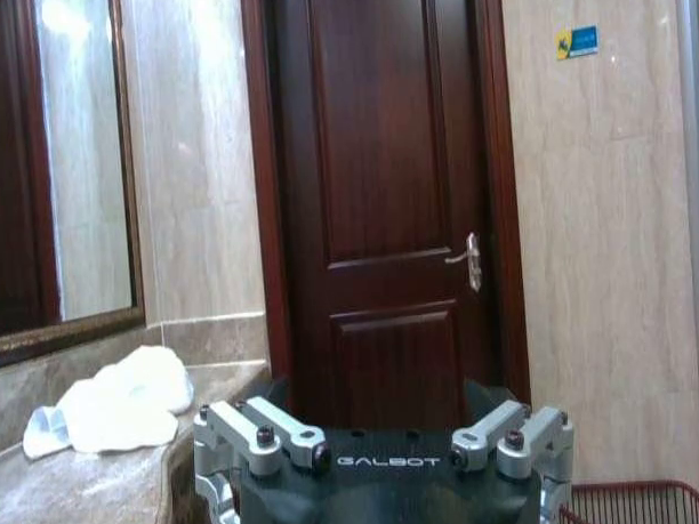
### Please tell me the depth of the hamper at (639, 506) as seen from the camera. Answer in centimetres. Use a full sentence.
The z-distance from the camera to the hamper at (639, 506) is 109.7 cm.

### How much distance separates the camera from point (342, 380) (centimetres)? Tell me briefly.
The camera's distance to point (342, 380) comes out to 130.7 cm.

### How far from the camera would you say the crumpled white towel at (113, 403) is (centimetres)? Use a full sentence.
The distance between the lens and the crumpled white towel at (113, 403) is 76.7 cm.

